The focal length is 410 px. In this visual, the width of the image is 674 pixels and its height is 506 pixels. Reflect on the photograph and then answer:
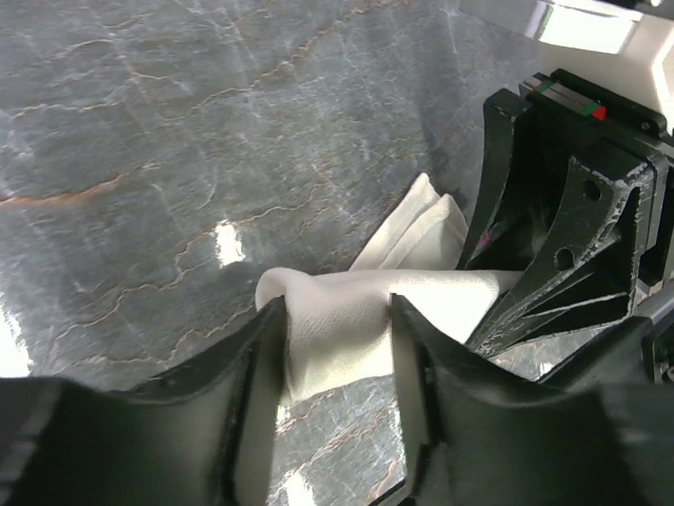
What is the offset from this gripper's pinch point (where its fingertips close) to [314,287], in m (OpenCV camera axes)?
(-0.009, -0.006, 0.006)

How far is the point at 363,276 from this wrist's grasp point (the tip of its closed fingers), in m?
0.03

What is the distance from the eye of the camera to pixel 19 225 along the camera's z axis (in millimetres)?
131

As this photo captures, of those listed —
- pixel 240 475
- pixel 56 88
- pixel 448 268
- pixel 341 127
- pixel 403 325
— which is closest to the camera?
pixel 240 475

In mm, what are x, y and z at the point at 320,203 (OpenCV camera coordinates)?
(-10, -23, 192)

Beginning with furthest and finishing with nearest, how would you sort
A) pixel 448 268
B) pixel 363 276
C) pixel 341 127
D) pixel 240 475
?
pixel 448 268 > pixel 341 127 > pixel 363 276 > pixel 240 475

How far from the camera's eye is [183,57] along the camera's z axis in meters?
0.16

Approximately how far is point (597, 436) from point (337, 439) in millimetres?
188

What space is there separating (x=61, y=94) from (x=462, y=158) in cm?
19.6

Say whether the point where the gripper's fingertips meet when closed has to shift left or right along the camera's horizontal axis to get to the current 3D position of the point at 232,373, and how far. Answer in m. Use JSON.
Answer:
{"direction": "left", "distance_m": 0.020}

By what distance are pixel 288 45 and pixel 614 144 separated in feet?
0.44

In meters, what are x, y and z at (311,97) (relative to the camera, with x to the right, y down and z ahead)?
(-0.014, -0.071, 0.187)

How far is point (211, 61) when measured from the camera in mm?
162

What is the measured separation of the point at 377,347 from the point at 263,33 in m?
0.14

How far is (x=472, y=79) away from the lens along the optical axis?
0.24 metres

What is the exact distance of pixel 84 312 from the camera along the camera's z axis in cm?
14.2

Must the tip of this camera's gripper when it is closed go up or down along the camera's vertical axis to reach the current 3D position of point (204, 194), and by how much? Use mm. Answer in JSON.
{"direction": "up", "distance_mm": 42}

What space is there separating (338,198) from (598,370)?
0.29 m

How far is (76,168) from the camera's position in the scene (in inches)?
5.47

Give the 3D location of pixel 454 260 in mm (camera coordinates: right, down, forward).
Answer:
(64, 4, 239)

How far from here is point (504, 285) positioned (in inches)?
7.85

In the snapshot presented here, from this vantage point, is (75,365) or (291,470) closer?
(75,365)

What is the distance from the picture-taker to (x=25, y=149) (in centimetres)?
13.1

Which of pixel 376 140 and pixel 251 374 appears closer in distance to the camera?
pixel 251 374

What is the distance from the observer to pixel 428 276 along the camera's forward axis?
18.3 centimetres

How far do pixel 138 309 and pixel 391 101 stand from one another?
153 mm
